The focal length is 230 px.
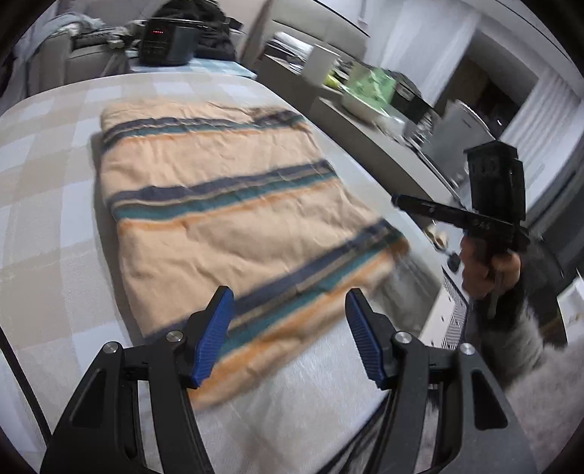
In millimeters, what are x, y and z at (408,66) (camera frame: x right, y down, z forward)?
(2090, -3011, 2862)

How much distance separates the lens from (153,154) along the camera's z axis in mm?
191

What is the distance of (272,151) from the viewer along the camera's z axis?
0.282m

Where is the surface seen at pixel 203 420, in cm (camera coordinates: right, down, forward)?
(-5.7, 12.0, 10.6)

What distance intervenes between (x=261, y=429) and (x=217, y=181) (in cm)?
21.8

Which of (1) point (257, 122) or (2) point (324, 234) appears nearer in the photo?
(2) point (324, 234)

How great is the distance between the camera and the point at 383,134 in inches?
21.38

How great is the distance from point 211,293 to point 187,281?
0.062ft

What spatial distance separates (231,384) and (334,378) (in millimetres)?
91

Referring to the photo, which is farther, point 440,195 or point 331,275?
point 440,195

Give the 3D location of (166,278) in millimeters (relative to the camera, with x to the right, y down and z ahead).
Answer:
(-81, 27, 132)

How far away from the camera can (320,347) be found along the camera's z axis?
0.178 m

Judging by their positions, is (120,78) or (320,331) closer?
(320,331)

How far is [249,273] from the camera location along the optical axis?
0.173m

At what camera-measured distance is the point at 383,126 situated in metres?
0.542

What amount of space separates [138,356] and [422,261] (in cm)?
36.7

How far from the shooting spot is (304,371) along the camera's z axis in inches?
6.26

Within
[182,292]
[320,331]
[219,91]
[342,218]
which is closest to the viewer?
[182,292]

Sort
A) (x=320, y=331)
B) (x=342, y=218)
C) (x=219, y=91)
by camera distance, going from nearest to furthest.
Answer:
(x=320, y=331)
(x=342, y=218)
(x=219, y=91)

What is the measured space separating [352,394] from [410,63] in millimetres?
4630

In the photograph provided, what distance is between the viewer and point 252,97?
468mm

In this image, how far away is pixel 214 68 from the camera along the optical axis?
3.110 ft

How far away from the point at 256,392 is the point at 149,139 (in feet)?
0.841
